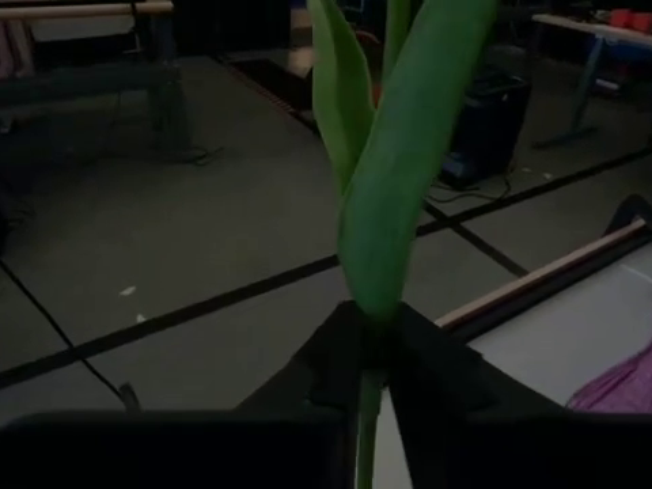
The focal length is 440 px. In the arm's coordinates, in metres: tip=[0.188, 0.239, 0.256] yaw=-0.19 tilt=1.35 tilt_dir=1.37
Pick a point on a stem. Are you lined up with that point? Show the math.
Stem: pixel (371, 375)
Spot straight below the gripper: (377, 325)
Error right in the image ≈ -0.002 m
Error up in the image ≈ -0.017 m
Image right, in the arm's axes = (cos(yaw), sin(yaw)) = (cos(-0.19), sin(-0.19)) = (0.982, -0.189)
Image up, in the arm's axes = (-sin(yaw), cos(yaw)) = (0.189, 0.982)
Move = error right · image right + error up · image up = -0.002 · (0.982, -0.189) + (-0.017) · (0.189, 0.982) = (-0.005, -0.016) m
Goal = tip + move = (0.188, 0.239) + (-0.005, -0.016) = (0.183, 0.223) m
Length of the move = √((-0.005)² + (-0.016)²) = 0.017 m
Lined up (within 0.02 m)? 0.017 < 0.02, so yes
